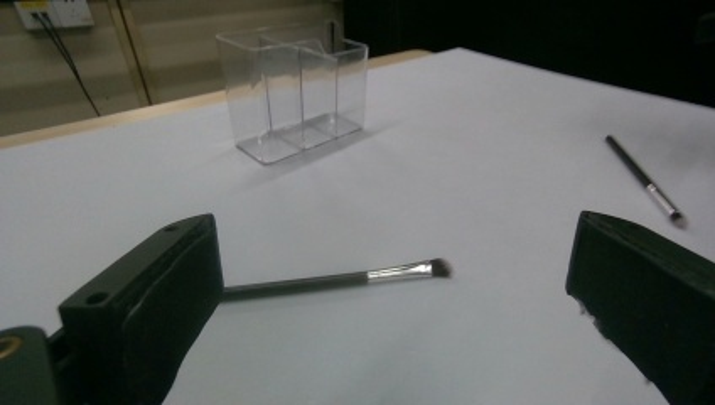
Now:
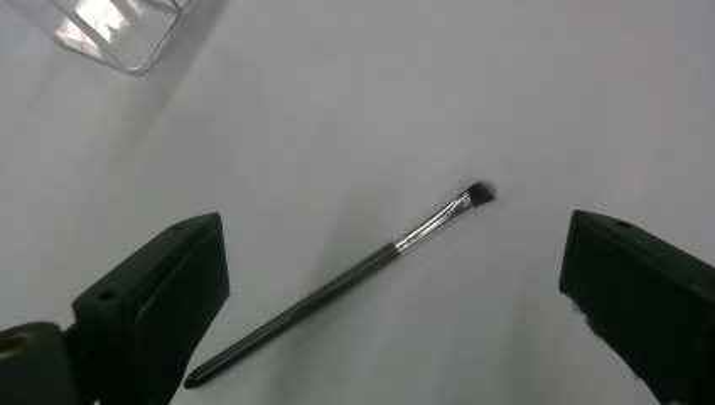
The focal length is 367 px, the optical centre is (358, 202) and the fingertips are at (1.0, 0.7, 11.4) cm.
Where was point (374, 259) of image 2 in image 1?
[348, 275]
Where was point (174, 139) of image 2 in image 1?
[264, 193]
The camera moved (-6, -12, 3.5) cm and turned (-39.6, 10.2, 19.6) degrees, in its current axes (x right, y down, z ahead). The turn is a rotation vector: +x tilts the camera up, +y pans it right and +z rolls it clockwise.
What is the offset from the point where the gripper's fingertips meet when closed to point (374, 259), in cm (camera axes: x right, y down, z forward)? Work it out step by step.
In image 1: (348, 275)
Lens distortion: small
Without the rotation = (348, 275) rotated by (39.6, -10.2, -19.6) degrees = (255, 20)
Shift in y = 20 − 259 = -239 px
Pixels from centre = 20 − 202 = -182 px
Depth = (focal length × move down − pixels from centre × move ahead) ÷ shift = (367 × (-12) − (-182) × 3.5) ÷ (-239) = (-4404 − (-637)) ÷ (-239) = -3767 ÷ (-239) = 15.8 cm
Right of the camera = (x − centre x) × depth ÷ focal length = (374 − 358) × 15.8 ÷ 367 = 0.7 cm
Down from the camera = (y − centre y) × depth ÷ focal length = (259 − 202) × 15.8 ÷ 367 = 2.5 cm
From the fingertips = (right, down, depth) − fingertips = (0.7, 2.5, 15.8) − (1.0, 0.7, 11.4) = (-0.3, 1.8, 4.4) cm
Between the fingers? no
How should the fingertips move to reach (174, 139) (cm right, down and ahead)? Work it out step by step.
In image 1: (264, 193)
Lens distortion: small
Without the rotation = (264, 193) rotated by (39.6, -10.2, -19.6) degrees = (98, -57)
Shift in y = -57 − 139 = -196 px
Pixels from centre = -57 − 202 = -259 px
Depth = (focal length × move down − pixels from centre × move ahead) ÷ shift = (367 × (-12) − (-259) × 3.5) ÷ (-196) = (-4404 − (-906.5)) ÷ (-196) = -3497.5 ÷ (-196) = 17.8 cm
Right of the camera = (x − centre x) × depth ÷ focal length = (174 − 358) × 17.8 ÷ 367 = -8.9 cm
Down from the camera = (y − centre y) × depth ÷ focal length = (139 − 202) × 17.8 ÷ 367 = -3.1 cm
From the fingertips = (right, down, depth) − fingertips = (-8.9, -3.1, 17.8) − (1.0, 0.7, 11.4) = (-9.9, -3.8, 6.4) cm
Between the fingers? no
